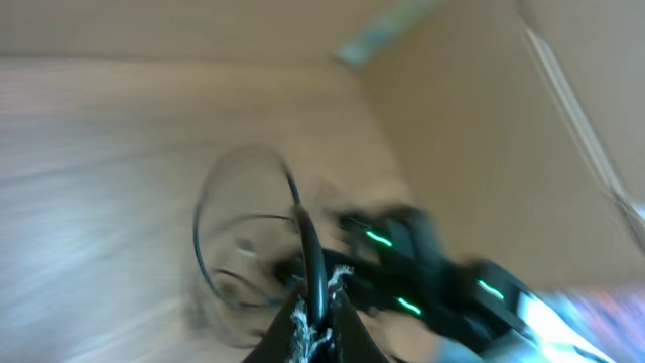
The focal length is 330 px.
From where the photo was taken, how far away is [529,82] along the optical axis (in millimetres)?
743

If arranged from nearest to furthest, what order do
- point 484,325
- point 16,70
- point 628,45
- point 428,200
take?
1. point 484,325
2. point 16,70
3. point 628,45
4. point 428,200

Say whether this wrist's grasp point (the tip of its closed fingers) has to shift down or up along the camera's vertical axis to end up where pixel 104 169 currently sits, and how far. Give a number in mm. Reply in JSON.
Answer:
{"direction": "up", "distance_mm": 50}

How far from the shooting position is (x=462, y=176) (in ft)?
2.921

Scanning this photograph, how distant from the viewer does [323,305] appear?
0.081 meters

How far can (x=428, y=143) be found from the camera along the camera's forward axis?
3.030 feet

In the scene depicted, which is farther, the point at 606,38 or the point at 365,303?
the point at 606,38

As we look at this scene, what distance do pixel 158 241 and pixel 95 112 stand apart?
20.6 centimetres

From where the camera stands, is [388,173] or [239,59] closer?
[239,59]

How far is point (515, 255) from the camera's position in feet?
2.817

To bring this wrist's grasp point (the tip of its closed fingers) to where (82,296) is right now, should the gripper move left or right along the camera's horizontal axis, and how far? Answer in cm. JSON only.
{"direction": "left", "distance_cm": 28.4}

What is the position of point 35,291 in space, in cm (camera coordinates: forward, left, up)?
(35.8, 31.8, -12.1)

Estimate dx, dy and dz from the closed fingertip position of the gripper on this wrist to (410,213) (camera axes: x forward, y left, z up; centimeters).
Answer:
(26.3, -9.6, 0.0)

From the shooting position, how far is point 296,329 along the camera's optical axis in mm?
65

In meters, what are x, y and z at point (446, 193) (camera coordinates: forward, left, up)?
(0.928, -0.350, -0.031)

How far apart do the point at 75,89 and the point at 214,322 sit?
386 mm

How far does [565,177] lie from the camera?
2.450 ft

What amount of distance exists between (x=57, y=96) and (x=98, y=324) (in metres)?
0.305

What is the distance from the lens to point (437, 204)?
953 mm

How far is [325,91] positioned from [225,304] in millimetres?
586

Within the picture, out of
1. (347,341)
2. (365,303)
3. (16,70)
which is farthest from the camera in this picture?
(16,70)

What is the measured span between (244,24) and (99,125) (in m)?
0.295

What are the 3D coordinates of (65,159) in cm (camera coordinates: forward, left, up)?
(41.9, 33.5, 2.9)

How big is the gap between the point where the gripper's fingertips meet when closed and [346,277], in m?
0.317

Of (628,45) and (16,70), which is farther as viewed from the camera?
(628,45)

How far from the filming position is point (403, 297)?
358 mm

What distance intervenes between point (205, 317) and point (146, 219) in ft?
0.533
